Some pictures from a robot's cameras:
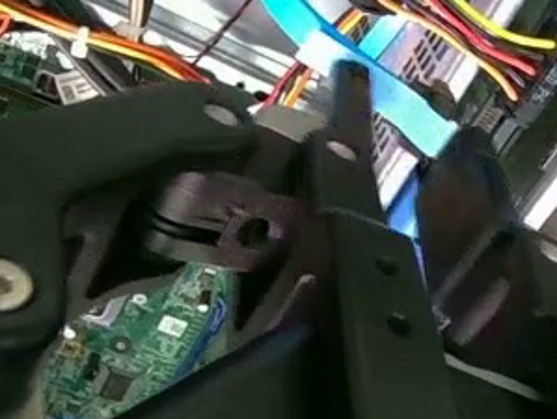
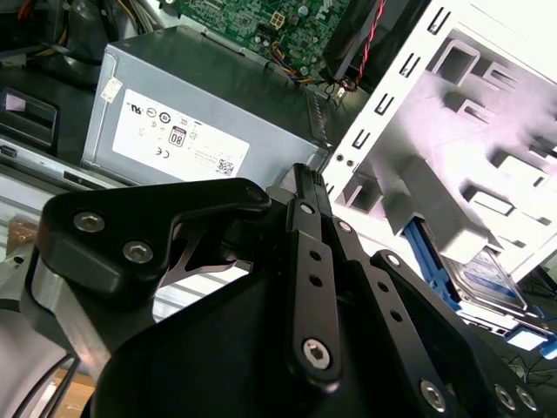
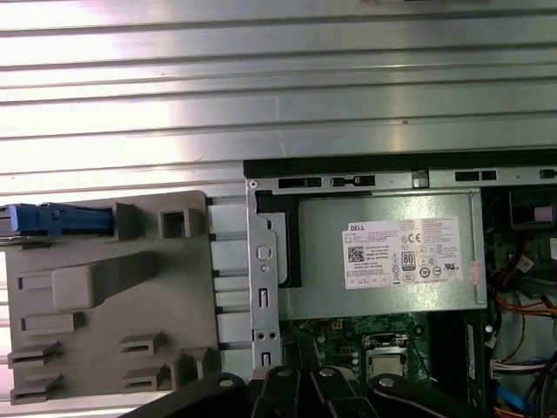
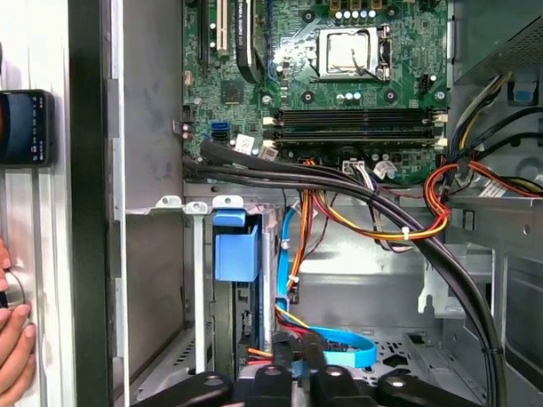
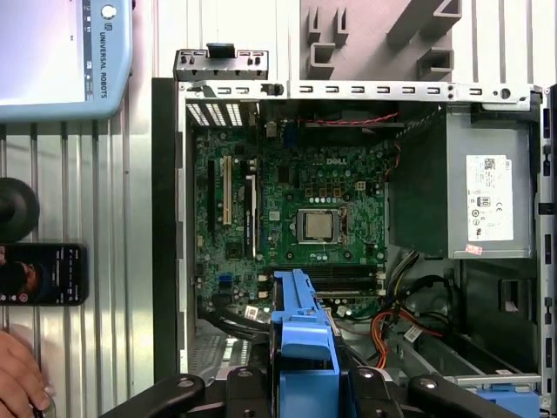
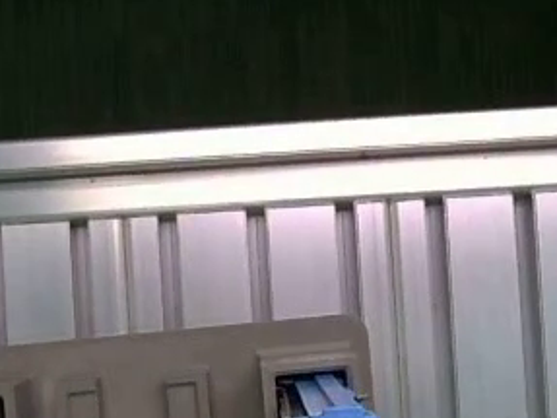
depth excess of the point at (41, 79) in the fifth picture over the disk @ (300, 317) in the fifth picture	27.3 centimeters
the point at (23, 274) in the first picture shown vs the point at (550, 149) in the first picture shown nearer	the point at (23, 274) in the first picture shown
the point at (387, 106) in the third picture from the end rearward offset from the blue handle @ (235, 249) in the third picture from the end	12.5 centimeters
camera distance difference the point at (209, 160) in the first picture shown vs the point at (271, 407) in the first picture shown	3.2 centimeters
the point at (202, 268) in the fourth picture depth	20.0 centimeters
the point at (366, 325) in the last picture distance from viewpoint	33.9 centimeters
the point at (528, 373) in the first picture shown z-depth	9.9 centimeters
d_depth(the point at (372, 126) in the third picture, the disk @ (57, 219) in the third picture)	13.6 centimeters
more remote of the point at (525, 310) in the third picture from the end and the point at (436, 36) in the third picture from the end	the point at (436, 36) in the third picture from the end
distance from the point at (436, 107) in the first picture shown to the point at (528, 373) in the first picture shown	8.8 centimeters
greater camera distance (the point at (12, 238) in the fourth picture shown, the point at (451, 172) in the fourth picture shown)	the point at (12, 238) in the fourth picture shown
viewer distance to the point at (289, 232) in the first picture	11.1 centimeters
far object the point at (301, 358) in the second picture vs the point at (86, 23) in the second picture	the point at (86, 23) in the second picture
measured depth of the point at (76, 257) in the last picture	34.1 centimeters
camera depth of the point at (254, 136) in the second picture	20.8 centimeters
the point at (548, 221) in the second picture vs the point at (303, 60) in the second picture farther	the point at (548, 221) in the second picture
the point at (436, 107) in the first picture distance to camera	17.3 centimeters
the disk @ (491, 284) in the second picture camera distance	31.7 centimeters
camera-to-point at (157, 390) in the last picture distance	32.7 centimeters
